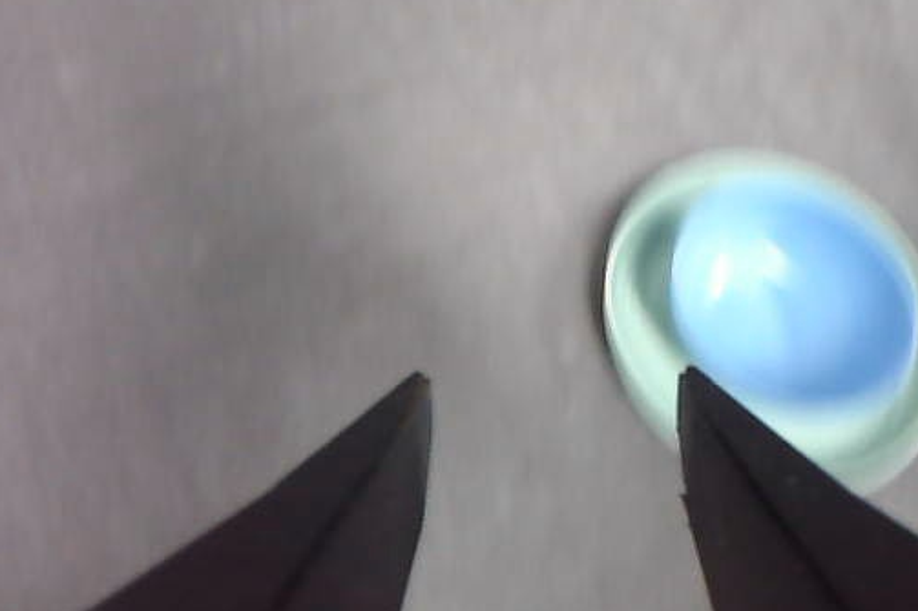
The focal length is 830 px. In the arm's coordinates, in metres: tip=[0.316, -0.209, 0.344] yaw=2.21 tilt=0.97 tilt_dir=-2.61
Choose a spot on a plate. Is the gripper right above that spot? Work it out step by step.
Plate: at (639, 303)
Where the gripper would land: below the picture
Error right in the picture ~ 0.094 m
Error up in the picture ~ 0.175 m
Picture right, in the arm's axes = (cos(yaw), sin(yaw)) = (cos(2.21), sin(2.21)) = (-0.597, 0.803)
Picture up, in the arm's axes = (-sin(yaw), cos(yaw)) = (-0.803, -0.597)
Move = error right * picture right + error up * picture up = 0.094 * (-0.597, 0.803) + 0.175 * (-0.803, -0.597) = (-0.197, -0.029) m
Target = tip + move = (0.316, -0.209) + (-0.197, -0.029) = (0.119, -0.238) m
Distance to move = sqrt((-0.197)**2 + (-0.029)**2) = 0.199 m
Lined up (within 0.02 m)? 0.199 >= 0.02, so no
